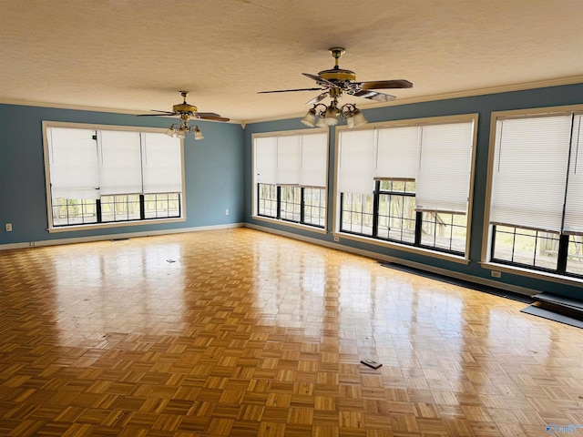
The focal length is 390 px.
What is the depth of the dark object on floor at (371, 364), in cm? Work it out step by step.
Endpoints: (360, 360), (380, 367)
Physical span ≈ 16.3 cm
Apparent span = √((380 - 360)² + (367 - 360)²) = 21 px
Depth = focal length · physical span / apparent span = 390 · 16.3 / 21 = 302.7 cm
